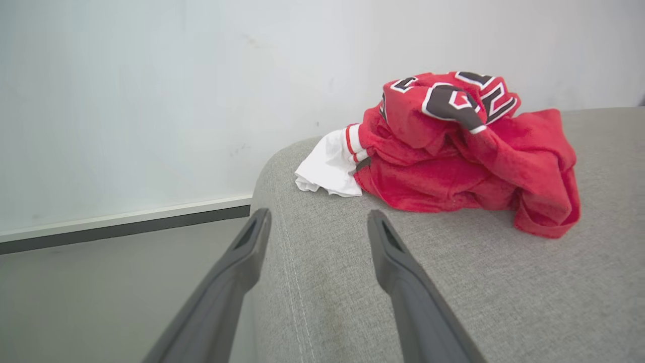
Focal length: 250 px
the dark baseboard at (121, 229) observed depth: 60.9 cm
camera depth of the red jersey at (453, 152): 17.5 cm
line length the dark baseboard at (121, 229) to the red jersey at (453, 152): 74.7 cm
point-to-point distance pixel (576, 44)–pixel (398, 222): 85.7 cm
camera range to pixel (398, 222): 19.5 cm
